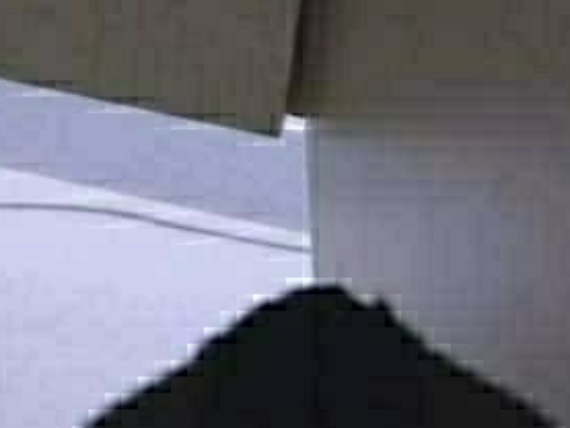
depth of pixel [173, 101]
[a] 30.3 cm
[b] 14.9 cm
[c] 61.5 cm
[c] 61.5 cm
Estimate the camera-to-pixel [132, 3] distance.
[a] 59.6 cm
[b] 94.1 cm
[a] 59.6 cm
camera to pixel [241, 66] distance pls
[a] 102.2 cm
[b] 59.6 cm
[b] 59.6 cm
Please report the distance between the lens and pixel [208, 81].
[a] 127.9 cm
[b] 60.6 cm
[b] 60.6 cm
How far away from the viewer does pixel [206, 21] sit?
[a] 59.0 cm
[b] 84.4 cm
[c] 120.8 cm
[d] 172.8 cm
[a] 59.0 cm
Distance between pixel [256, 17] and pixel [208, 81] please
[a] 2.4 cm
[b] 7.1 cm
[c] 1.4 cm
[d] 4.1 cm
[d] 4.1 cm
